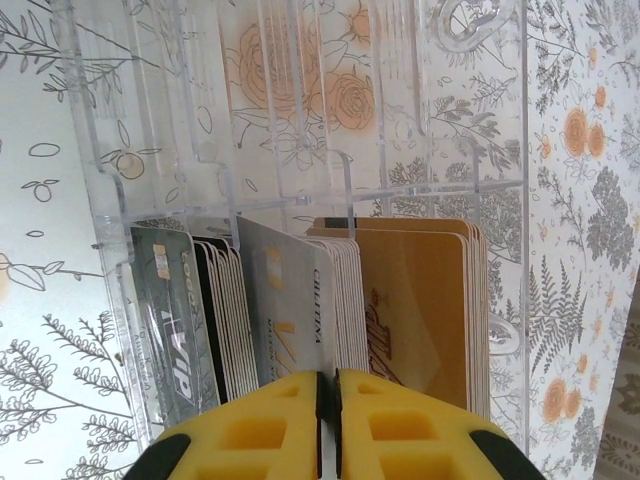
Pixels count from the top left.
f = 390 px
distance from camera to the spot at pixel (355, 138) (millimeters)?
Roughly 197 millimeters

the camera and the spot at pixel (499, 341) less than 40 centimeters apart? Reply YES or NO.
YES

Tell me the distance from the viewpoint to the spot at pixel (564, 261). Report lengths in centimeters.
Roughly 33.8 centimeters

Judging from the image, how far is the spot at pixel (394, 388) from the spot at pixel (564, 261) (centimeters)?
Roughly 32.6 centimeters

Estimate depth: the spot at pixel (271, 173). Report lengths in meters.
Roughly 0.173 meters

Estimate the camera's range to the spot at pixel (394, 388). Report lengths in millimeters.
Roughly 79 millimeters

